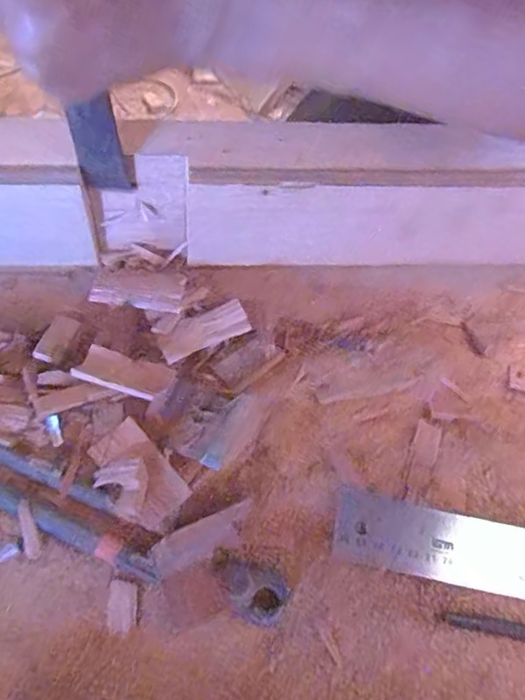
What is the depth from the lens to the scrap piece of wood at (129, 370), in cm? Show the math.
Edge pixels: (83, 360), (169, 385)
Actual size parallel to the image plane ≈ 5.8 cm
Size in pixels = √((169 - 83)² + (385 - 360)²) = 90 px
Focal length ≈ 590 px
Distance = focal length · actual size / size in pixels = 590 · 5.8 / 90 = 38.0 cm
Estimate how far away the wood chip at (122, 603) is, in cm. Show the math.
Edge pixels: (126, 580), (119, 634)
Actual size parallel to the image plane ≈ 3.0 cm
Size in pixels = √((126 - 119)² + (634 - 580)²) = 54 px
Distance = focal length · actual size / size in pixels = 590 · 3.0 / 54 = 32.8 cm
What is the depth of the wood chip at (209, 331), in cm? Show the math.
Edge pixels: (159, 348), (246, 313)
Actual size parallel to the image plane ≈ 6.3 cm
Size in pixels = √((246 - 159)² + (348 - 313)²) = 94 px
Distance = focal length · actual size / size in pixels = 590 · 6.3 / 94 = 39.5 cm
